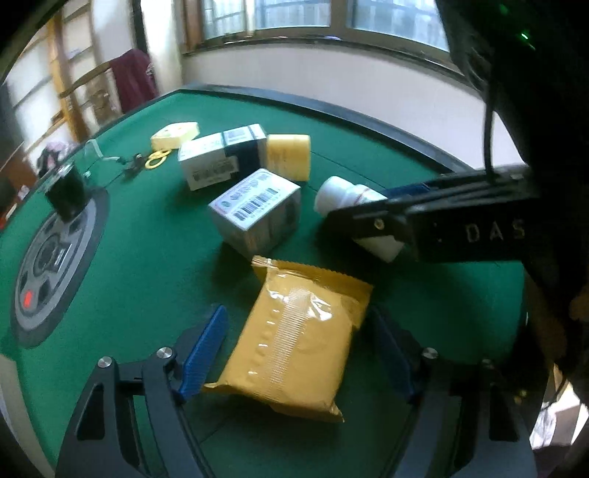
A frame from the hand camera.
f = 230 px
Suppose the yellow foil packet at (298, 331) and the pale yellow gadget switched positions. On which side of the pale yellow gadget would the yellow foil packet at (298, 331) then be, right or left?

left

If the camera were centred on the yellow foil packet at (298, 331) and should pan to centre the pale yellow gadget, which pan direction would be an error, left or right?

right

